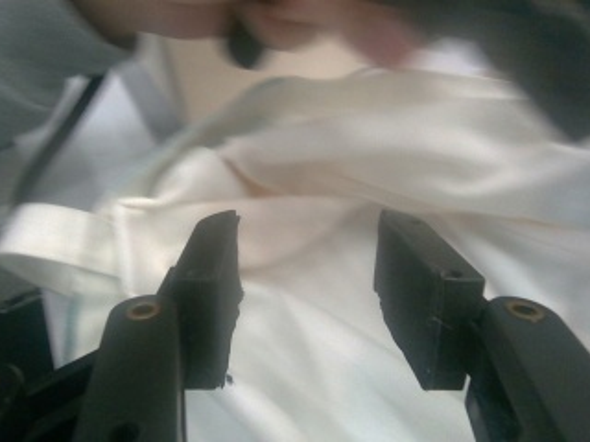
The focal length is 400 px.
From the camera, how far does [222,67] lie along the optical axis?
275 mm

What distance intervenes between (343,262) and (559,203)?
0.321 ft

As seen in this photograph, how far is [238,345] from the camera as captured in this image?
173mm

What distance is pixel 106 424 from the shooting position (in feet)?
0.155

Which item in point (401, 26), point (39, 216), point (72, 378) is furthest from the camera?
point (39, 216)

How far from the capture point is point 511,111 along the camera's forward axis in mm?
172

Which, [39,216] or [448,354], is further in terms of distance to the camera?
[39,216]

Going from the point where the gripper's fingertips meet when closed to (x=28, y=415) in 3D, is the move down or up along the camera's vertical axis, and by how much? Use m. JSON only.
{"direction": "down", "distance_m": 0.022}

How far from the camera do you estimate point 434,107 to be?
0.567ft

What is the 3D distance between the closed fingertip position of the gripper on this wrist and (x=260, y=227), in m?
0.082

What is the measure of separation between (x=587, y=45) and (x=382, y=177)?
0.094 metres

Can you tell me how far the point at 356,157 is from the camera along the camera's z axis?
18.4cm

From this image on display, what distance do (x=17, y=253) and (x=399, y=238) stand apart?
0.146m

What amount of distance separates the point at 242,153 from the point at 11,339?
260 millimetres

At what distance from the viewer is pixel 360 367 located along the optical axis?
16.5cm

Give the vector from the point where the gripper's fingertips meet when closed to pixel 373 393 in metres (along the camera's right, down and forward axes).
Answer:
(0.029, 0.062, 0.048)

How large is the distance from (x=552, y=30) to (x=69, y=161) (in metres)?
0.307

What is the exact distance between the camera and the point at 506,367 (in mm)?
59

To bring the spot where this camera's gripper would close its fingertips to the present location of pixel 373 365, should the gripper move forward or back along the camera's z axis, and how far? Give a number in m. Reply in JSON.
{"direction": "forward", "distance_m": 0.054}

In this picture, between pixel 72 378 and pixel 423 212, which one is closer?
pixel 72 378

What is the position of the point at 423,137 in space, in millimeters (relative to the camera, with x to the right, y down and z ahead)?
(54, -36, 174)

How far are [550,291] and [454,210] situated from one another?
0.173 ft

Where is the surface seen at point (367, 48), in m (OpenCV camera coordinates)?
(0.022, -0.053, 0.123)

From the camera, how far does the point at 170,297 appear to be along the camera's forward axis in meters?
0.073

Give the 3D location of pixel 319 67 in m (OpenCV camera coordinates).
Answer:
(0.018, -0.116, 0.304)

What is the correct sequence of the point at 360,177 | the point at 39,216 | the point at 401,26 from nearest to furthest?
the point at 401,26 → the point at 39,216 → the point at 360,177

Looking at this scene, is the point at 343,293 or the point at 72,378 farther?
the point at 343,293
